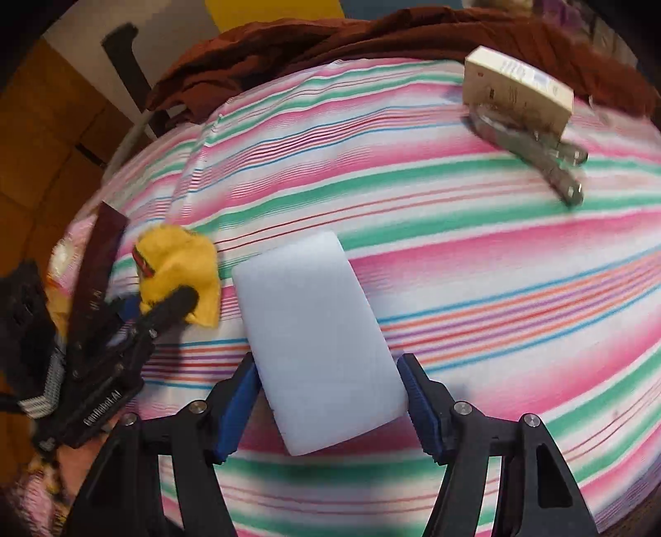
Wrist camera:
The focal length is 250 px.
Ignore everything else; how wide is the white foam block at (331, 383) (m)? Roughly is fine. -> 0.06 m
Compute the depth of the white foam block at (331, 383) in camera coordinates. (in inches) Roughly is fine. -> 4 in
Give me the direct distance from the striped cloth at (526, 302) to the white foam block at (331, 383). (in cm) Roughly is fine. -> 12 cm
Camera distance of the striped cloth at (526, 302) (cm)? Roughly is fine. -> 12 cm
